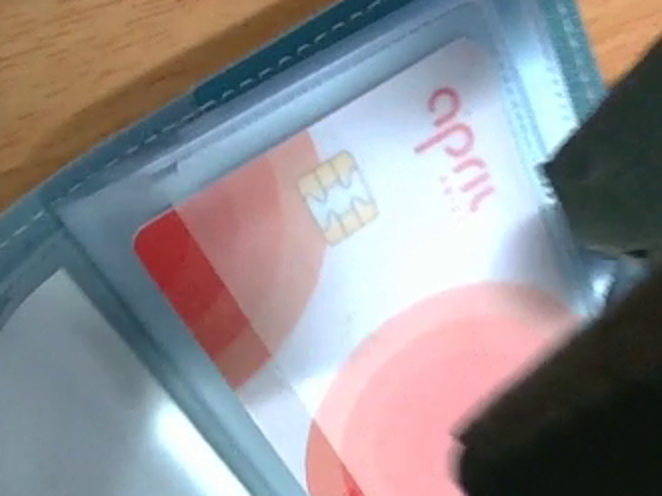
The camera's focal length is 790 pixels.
Looking through the camera, the surface at [565, 69] is about 12.0 cm away.
Measured from the camera, the surface at [179, 185] is 10.3 cm away.
The distance between the lens and the surface at [255, 407] is 11.6 cm.
The range from the camera to the surface at [249, 443] is 11.8 cm.
